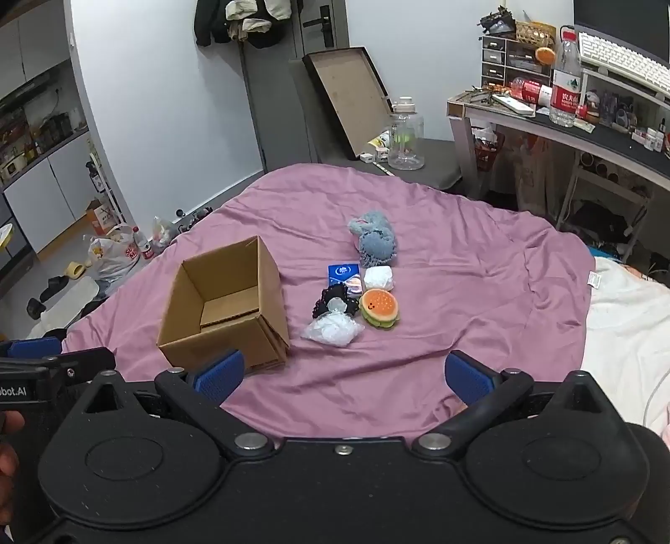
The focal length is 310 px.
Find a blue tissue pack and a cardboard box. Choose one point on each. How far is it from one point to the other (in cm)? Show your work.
Blue tissue pack: at (347, 274), depth ≈ 50.7 cm
Cardboard box: at (226, 303), depth ≈ 52.9 cm
Difference across the image ≈ 22.0 cm
Depth difference = 52.9 − 50.7 = 2.2 cm
Total distance = √(difference across the image² + depth difference²) = √(22.0² + 2.2²) = 22.1 cm
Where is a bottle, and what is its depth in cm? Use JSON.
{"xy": [405, 131], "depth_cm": 84.7}
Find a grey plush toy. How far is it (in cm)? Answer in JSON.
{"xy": [375, 244], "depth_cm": 52.3}
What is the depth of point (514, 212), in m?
0.633
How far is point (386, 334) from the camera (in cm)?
44.0
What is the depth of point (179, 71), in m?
1.204
